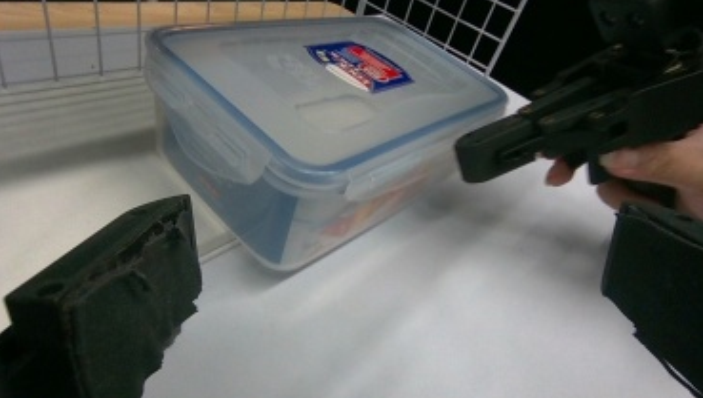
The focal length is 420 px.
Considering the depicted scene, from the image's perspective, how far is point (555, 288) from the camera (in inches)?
10.57

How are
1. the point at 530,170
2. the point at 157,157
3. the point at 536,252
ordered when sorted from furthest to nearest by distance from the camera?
the point at 530,170
the point at 536,252
the point at 157,157

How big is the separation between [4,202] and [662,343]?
238mm

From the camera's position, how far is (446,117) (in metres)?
0.226

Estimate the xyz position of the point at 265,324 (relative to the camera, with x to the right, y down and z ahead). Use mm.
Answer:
(-39, 58, 192)

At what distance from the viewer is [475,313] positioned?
0.765ft

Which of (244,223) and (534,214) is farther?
(534,214)

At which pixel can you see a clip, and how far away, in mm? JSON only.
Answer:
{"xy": [235, 149], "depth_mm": 179}

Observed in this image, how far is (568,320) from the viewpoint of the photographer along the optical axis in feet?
0.821

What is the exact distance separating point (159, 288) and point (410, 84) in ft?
0.661

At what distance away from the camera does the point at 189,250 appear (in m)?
0.079

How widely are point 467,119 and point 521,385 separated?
144 mm

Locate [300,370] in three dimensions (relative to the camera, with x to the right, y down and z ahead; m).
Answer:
(-0.022, 0.075, 0.180)

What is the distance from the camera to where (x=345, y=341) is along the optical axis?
0.197 meters

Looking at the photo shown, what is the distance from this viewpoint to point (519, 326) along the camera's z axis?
23.5 cm

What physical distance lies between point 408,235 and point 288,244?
0.104 metres

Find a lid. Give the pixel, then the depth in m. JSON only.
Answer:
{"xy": [340, 92], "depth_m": 0.214}

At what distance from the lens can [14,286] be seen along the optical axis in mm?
160

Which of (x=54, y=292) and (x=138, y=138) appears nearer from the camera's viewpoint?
(x=54, y=292)
